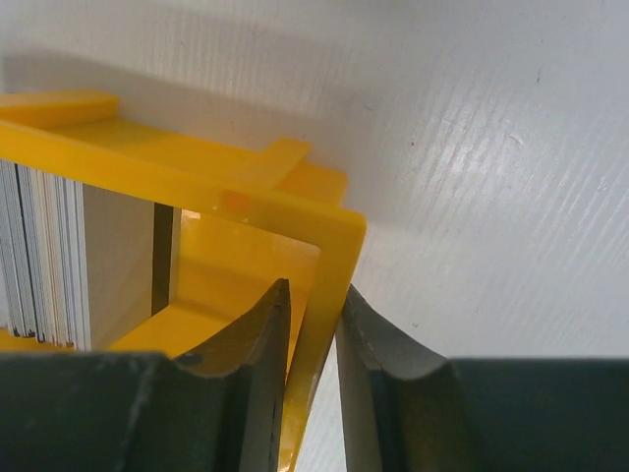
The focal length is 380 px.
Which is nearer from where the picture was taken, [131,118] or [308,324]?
[308,324]

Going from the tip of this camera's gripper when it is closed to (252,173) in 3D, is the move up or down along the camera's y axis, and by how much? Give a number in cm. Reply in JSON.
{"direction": "up", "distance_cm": 3.9}

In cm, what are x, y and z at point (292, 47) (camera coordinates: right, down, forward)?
(-1.0, -7.7, 15.6)

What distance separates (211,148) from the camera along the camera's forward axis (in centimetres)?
16.6

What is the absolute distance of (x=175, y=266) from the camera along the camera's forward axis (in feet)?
0.667

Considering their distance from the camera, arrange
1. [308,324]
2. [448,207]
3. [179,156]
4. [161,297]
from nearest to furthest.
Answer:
[308,324] → [179,156] → [448,207] → [161,297]

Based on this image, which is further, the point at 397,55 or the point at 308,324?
the point at 397,55

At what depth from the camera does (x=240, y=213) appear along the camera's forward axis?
103 mm

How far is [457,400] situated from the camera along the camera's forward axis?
1.40 inches

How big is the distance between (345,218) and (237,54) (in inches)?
4.01

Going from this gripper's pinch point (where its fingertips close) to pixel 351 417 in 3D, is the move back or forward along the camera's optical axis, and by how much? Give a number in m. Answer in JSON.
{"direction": "back", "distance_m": 0.053}

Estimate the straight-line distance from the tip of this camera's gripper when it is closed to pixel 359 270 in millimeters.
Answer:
46

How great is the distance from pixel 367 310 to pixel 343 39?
0.108 m

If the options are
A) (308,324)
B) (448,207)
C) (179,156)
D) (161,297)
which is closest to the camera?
(308,324)

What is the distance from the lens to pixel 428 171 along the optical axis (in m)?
0.167

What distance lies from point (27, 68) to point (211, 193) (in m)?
0.149

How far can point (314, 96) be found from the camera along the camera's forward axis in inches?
6.37

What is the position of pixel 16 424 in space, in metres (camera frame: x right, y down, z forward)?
(-0.024, 0.015, 0.031)

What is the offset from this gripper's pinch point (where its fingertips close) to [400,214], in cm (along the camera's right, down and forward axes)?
(4.0, -2.8, 2.6)

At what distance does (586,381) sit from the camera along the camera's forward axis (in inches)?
1.31

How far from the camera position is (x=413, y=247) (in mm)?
181

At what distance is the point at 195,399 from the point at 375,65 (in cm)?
14.4

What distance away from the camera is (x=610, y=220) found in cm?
16.3

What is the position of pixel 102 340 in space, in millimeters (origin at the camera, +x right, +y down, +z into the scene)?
(-95, 46, 171)

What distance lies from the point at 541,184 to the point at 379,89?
0.078 meters

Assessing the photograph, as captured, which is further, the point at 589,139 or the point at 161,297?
the point at 161,297

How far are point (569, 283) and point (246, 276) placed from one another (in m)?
0.155
